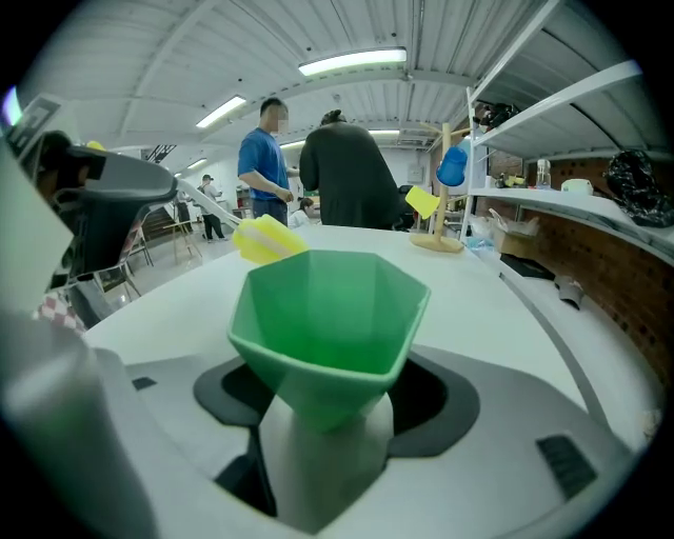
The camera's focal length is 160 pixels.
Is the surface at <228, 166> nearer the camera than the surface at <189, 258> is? nope
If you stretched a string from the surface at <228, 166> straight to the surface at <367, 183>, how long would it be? 537.0 centimeters
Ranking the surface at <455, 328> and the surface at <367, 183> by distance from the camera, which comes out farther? the surface at <367, 183>
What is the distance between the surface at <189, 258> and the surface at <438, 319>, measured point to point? 363.6 centimeters
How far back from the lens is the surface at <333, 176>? 77.1 centimeters
